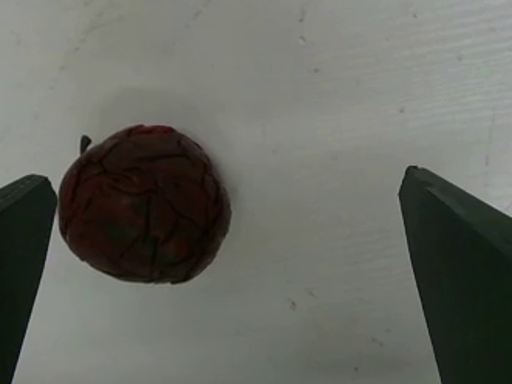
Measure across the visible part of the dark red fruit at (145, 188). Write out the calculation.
True size ≈ 6.4 cm
Edges: (141, 282), (148, 126)
Size in pixels = √((148 − 141)² + (282 − 126)²) = 156 px
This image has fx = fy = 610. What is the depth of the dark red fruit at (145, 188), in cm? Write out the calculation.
Depth = focal length × true size / size in pixels = 610 × 6.4 / 156 = 25.0 cm
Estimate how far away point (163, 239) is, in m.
0.233
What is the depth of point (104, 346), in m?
0.310
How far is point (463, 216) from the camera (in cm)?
10.7
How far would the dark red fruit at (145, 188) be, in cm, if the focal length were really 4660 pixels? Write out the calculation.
Depth = focal length × true size / size in pixels = 4660 × 6.4 / 156 = 191.2 cm
